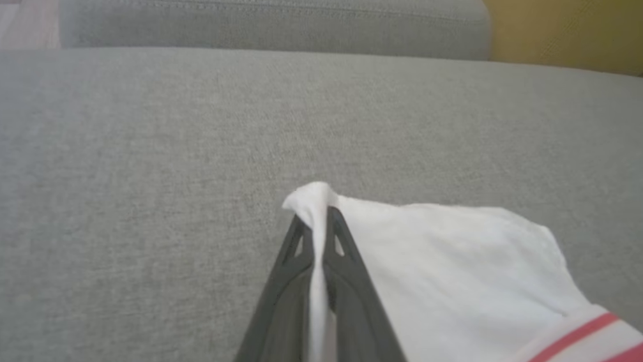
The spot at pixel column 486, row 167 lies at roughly 6.8in from the camera.
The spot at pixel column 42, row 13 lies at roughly 29.3in from the camera.
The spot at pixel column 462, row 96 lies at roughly 8.6in from the camera.
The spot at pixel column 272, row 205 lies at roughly 5.1in from the camera.
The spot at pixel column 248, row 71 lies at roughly 7.5in from the camera.
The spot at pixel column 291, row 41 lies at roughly 13.7in from the camera.
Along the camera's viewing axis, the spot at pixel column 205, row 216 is 4.8in out.
